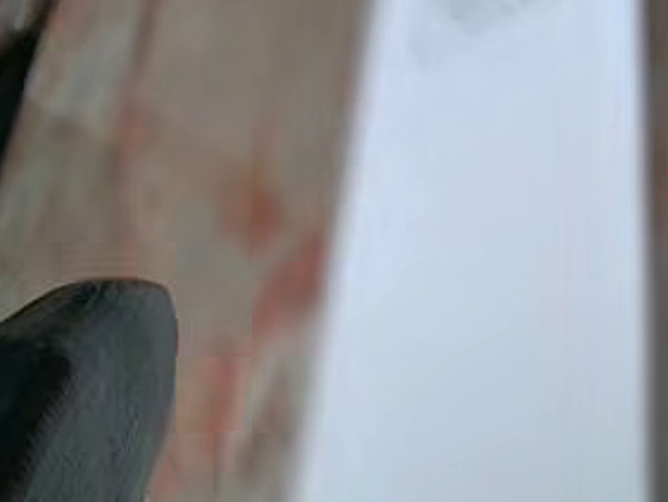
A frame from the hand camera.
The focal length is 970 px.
Which has the larger distance to the camera, pixel (288, 369) or pixel (191, 241)?
Answer:
pixel (191, 241)
Which has the larger distance to the camera, pixel (48, 58) or pixel (3, 267)?
Answer:
pixel (48, 58)
Which has the larger distance to the camera, pixel (224, 405) or pixel (79, 372)?
Answer:
pixel (224, 405)
Using depth, how far is pixel (191, 241) from pixel (136, 189)? I need it in mm.
Answer:
72 millimeters
